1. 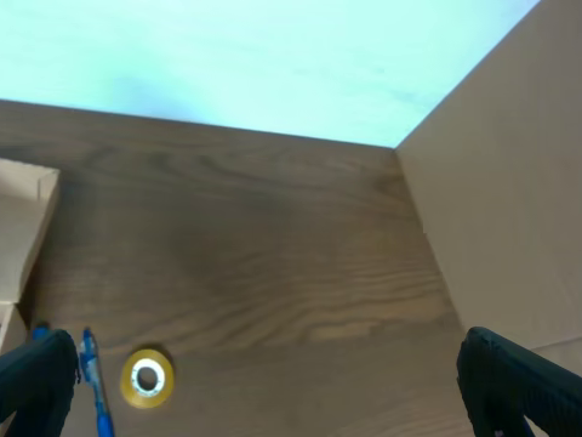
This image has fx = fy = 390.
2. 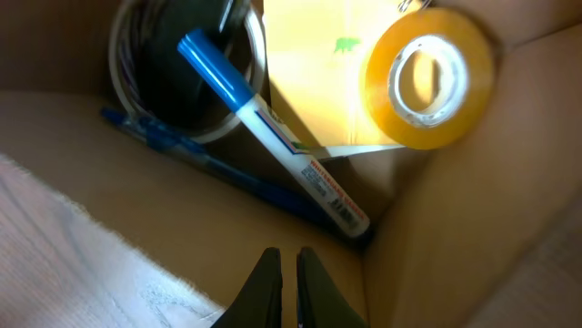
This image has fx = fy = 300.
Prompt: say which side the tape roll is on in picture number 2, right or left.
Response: Right.

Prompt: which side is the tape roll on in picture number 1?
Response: Left.

